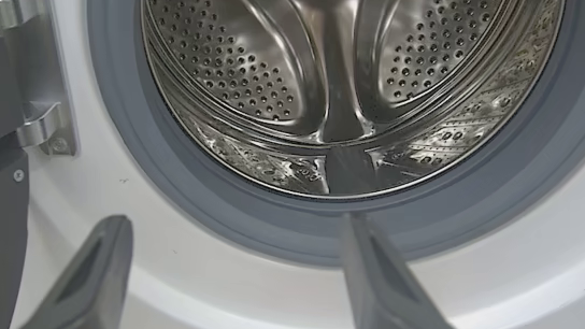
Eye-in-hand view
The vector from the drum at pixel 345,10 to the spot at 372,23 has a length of forty millimetres.
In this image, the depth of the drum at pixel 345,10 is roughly seven hundred two millimetres.
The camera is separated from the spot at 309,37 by seven hundred seventeen millimetres.
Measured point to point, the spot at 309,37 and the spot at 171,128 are three hundred sixty-four millimetres apart.
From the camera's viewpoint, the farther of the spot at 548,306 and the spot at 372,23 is the spot at 372,23.
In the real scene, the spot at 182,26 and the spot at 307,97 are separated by one hundred ninety-seven millimetres, point to point.
